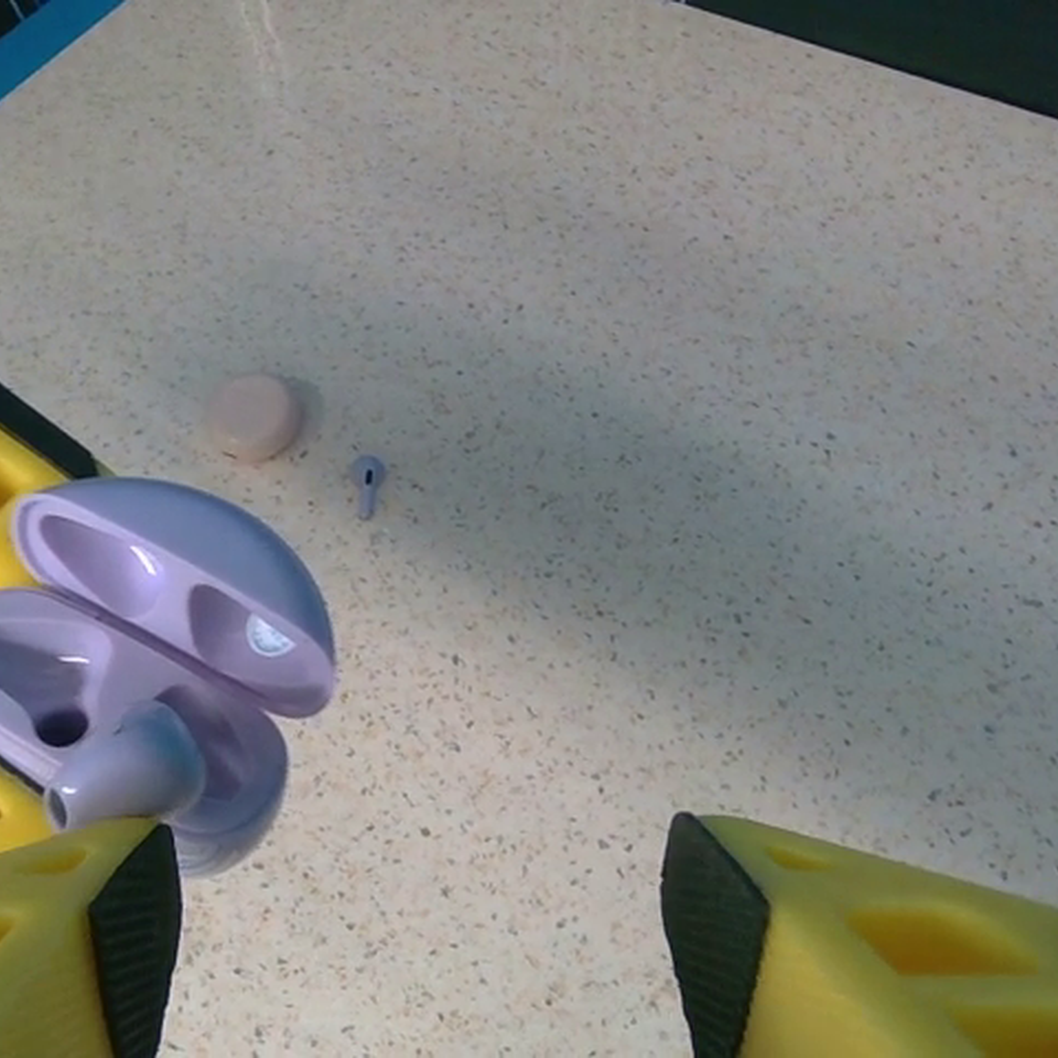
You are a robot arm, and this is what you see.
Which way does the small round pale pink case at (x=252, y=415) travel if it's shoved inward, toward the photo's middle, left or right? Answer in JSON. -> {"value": "right"}
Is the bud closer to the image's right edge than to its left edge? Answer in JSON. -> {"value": "no"}
